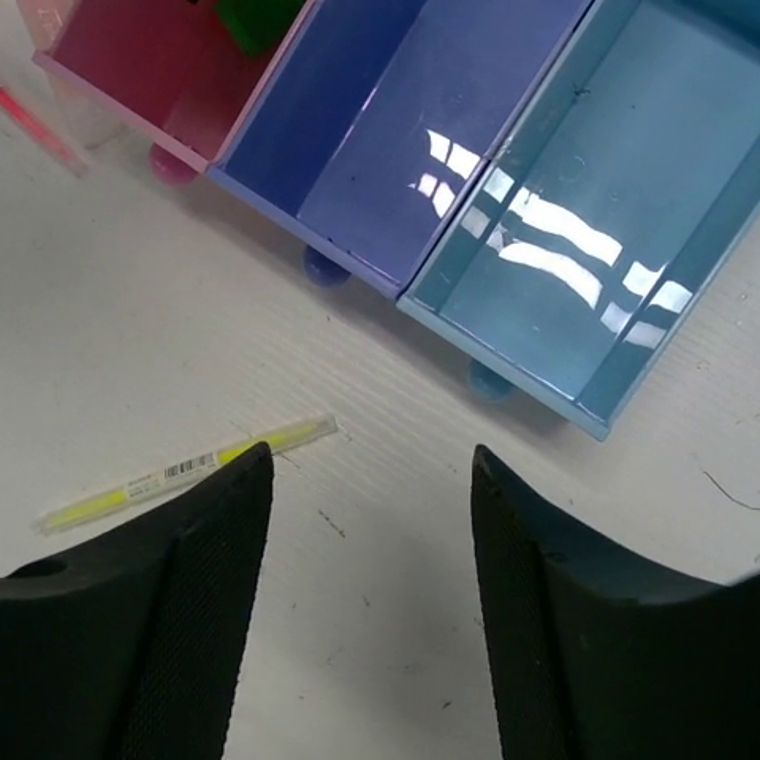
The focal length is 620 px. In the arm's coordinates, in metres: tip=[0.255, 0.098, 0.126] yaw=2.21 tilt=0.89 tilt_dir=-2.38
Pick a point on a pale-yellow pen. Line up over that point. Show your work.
Pale-yellow pen: at (162, 482)
Where the gripper would land: (422, 427)
Error right in the picture ≈ -0.120 m
Error up in the picture ≈ -0.027 m
Picture right, in the arm's axes = (cos(yaw), sin(yaw)) = (cos(2.21), sin(2.21)) = (-0.597, 0.803)
Picture up, in the arm's axes = (-sin(yaw), cos(yaw)) = (-0.803, -0.597)
Move = error right × picture right + error up × picture up = -0.120 × (-0.597, 0.803) + (-0.027) × (-0.803, -0.597) = (0.093, -0.080) m
Goal = tip + move = (0.255, 0.098) + (0.093, -0.080) = (0.348, 0.018) m
Length of the move = √(0.093² + (-0.080)²) = 0.123 m
Lined up before moving (within 0.02 m)? 0.123 ≥ 0.02, so no
